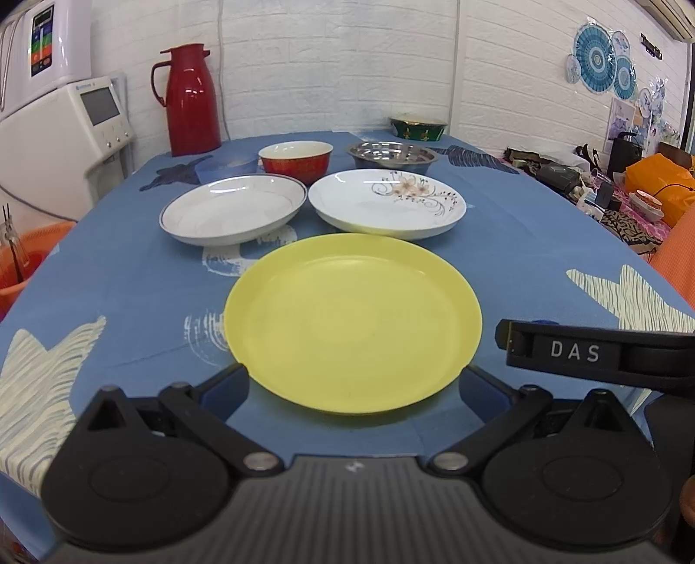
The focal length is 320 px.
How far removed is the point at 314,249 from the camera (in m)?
0.290

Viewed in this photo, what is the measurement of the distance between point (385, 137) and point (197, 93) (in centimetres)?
49.6

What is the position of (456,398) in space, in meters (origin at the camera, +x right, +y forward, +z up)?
(0.060, 0.186, -0.068)

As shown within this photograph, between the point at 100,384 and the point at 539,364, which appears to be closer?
the point at 539,364

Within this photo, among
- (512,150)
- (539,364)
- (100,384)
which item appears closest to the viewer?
(539,364)

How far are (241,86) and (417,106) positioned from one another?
0.511 m

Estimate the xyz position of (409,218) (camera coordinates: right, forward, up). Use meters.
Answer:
(0.060, 0.372, 0.083)

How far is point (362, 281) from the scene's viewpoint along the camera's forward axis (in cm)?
27.4

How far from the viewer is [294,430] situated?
0.546ft

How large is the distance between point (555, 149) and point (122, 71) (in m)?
1.506

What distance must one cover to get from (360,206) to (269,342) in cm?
23.2

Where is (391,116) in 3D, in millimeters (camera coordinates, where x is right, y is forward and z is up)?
(96, 851, 506)

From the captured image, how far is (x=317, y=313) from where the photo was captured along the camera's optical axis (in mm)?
243

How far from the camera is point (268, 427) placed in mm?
167

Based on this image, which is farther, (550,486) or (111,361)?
(111,361)

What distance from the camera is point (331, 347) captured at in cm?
21.6

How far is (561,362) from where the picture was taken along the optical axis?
0.331 feet

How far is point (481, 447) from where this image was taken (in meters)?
0.064

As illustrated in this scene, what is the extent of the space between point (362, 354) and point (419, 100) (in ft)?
2.915

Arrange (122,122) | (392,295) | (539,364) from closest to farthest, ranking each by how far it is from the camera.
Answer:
(539,364)
(392,295)
(122,122)

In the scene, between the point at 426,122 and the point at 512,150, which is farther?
the point at 512,150

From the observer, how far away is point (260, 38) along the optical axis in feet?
2.077

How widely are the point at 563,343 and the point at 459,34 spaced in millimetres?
1021
